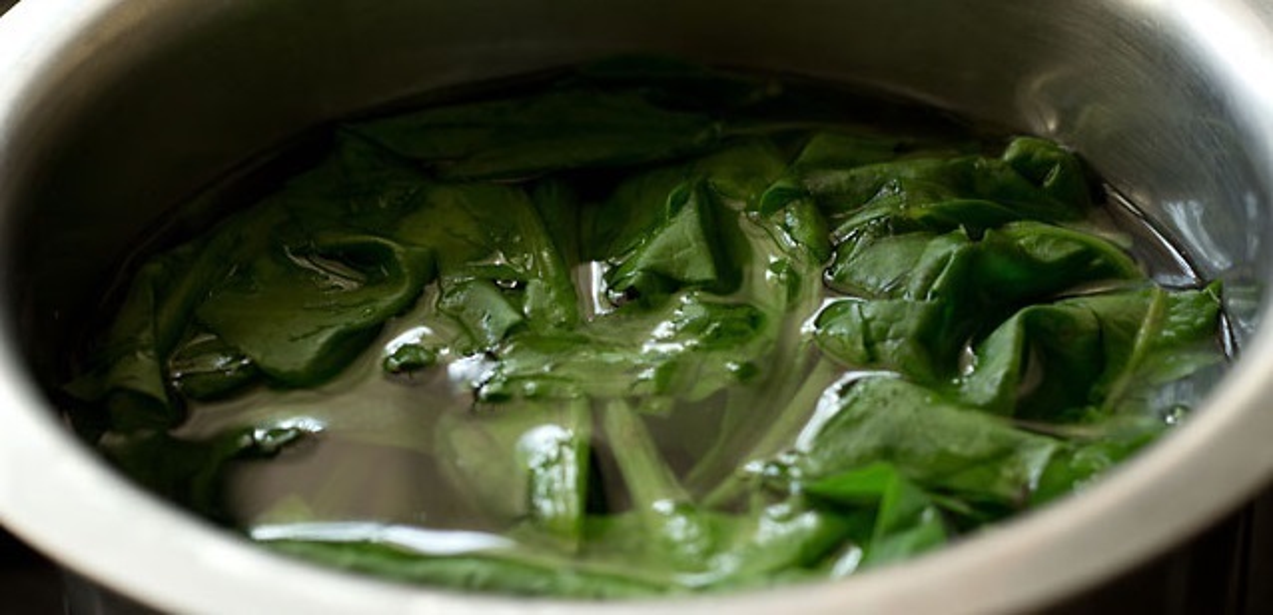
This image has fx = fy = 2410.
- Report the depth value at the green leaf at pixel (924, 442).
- approx. 0.348 m
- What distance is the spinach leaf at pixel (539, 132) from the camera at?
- approx. 0.429 m
